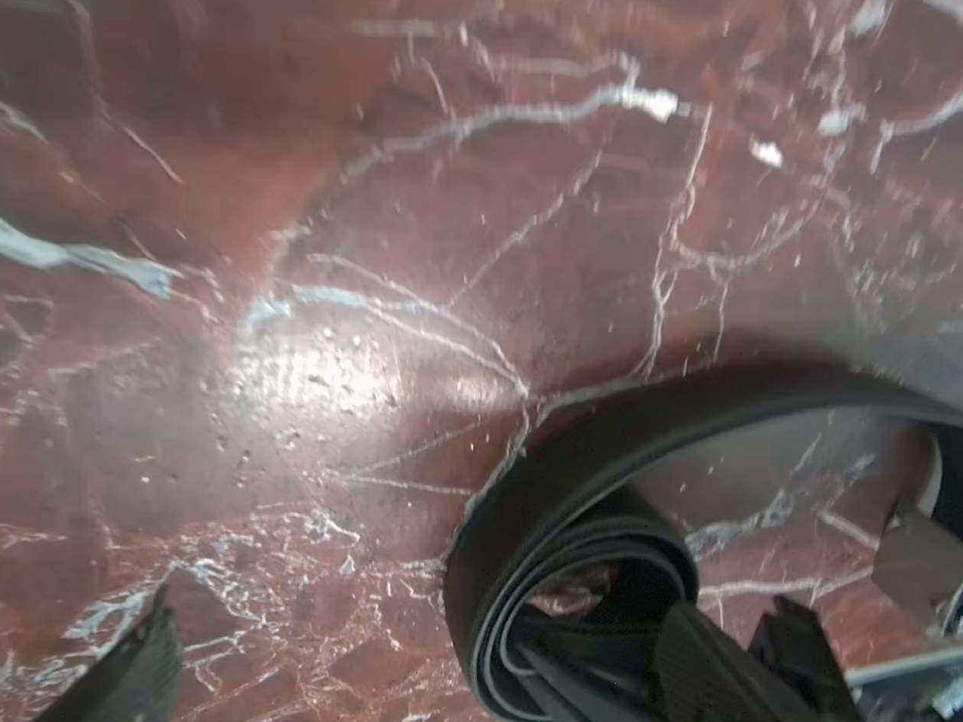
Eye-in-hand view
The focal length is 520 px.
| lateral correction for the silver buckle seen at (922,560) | right |
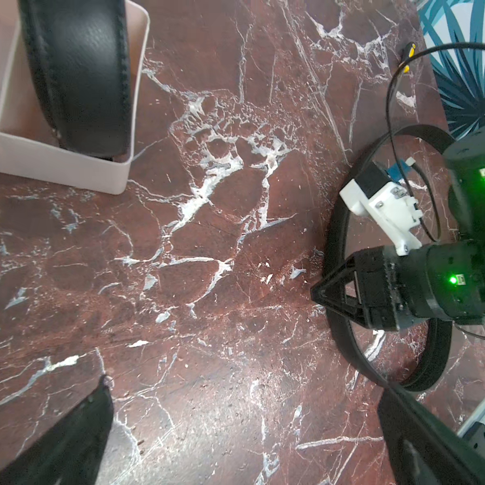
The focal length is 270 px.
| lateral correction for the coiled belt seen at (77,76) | left |
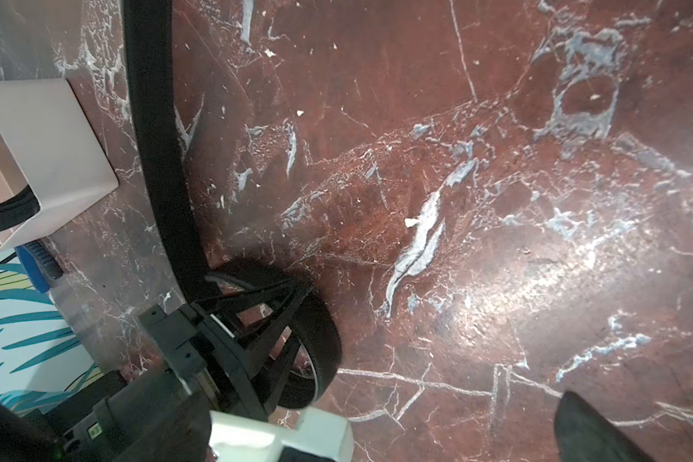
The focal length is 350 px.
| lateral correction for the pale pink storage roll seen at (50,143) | left |
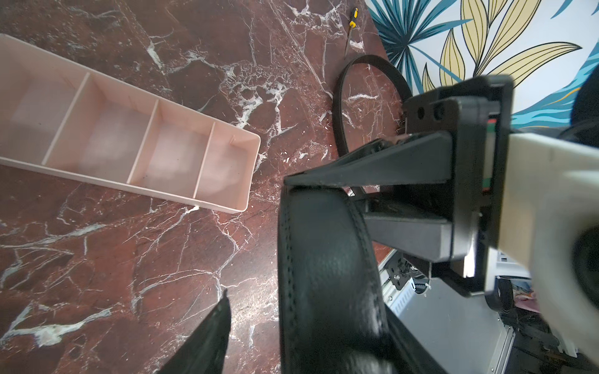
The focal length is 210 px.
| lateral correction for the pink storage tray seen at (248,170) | left |
